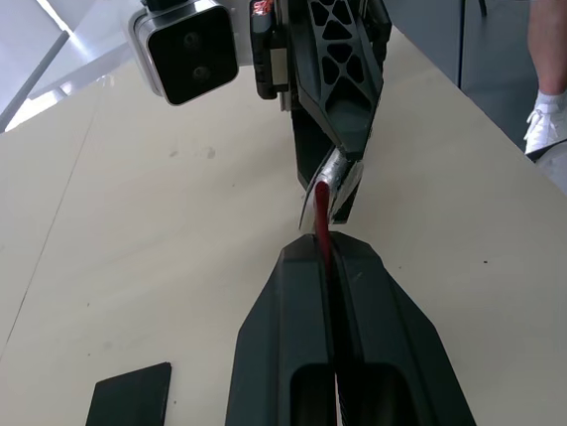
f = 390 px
Of the pair point (125,349) and point (376,47), the one farther out is point (125,349).
Point (217,26) is more remote from the camera than point (358,23) by 32 mm.
Looking through the camera, point (56,229) is about 438 mm away.
